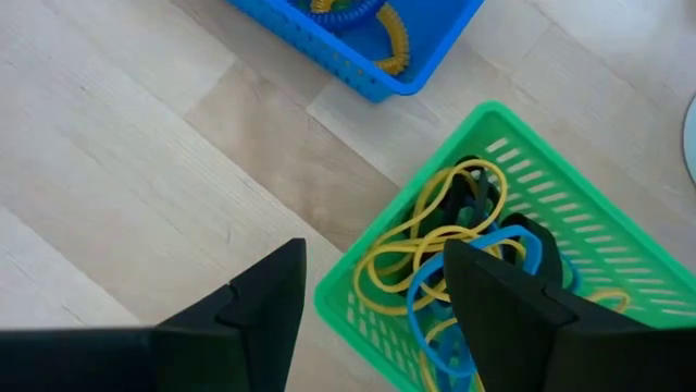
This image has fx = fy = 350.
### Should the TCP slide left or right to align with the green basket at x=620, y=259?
right

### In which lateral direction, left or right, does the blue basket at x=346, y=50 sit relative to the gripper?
left

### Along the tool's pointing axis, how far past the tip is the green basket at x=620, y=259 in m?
0.044

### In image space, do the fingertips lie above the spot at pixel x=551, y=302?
yes

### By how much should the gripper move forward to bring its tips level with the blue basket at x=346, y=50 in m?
0.061

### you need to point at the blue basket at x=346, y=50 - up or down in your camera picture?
up

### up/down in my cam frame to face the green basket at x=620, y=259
down

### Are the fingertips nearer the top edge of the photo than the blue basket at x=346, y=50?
no

